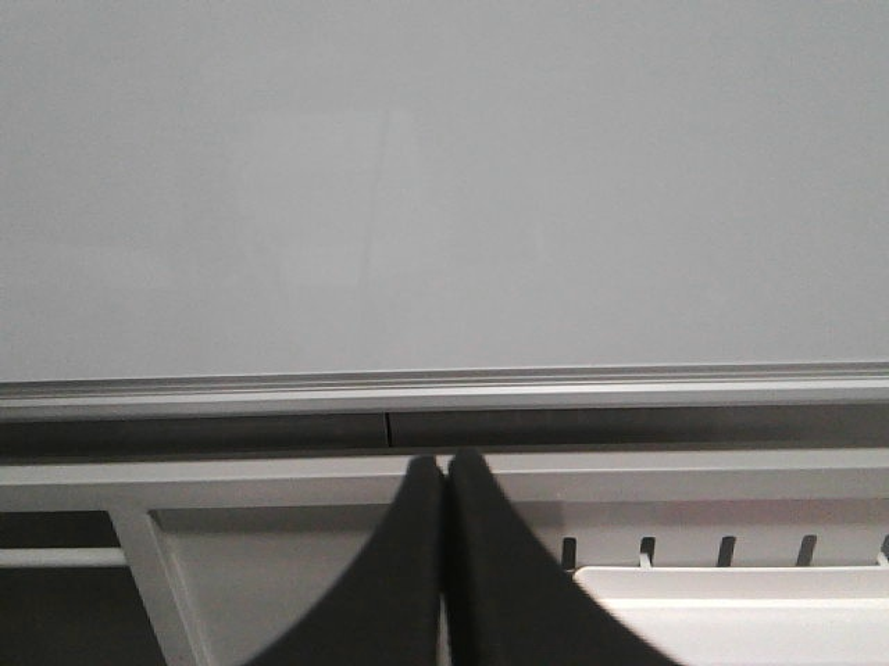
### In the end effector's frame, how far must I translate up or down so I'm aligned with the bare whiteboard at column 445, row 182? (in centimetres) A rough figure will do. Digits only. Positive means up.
3

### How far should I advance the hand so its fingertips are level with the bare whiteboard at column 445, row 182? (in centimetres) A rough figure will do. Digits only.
17

